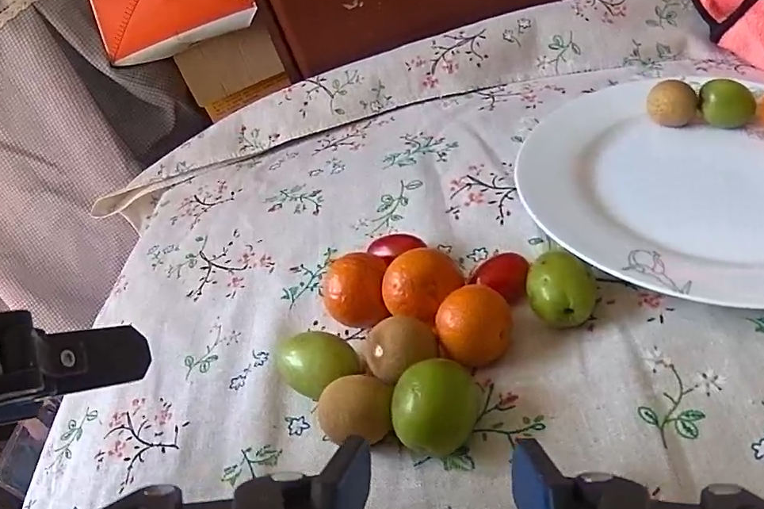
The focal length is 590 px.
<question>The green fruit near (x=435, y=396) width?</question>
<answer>I'd put it at 29 mm.</answer>
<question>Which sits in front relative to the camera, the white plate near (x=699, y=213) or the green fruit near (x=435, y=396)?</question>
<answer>The green fruit sits closer.</answer>
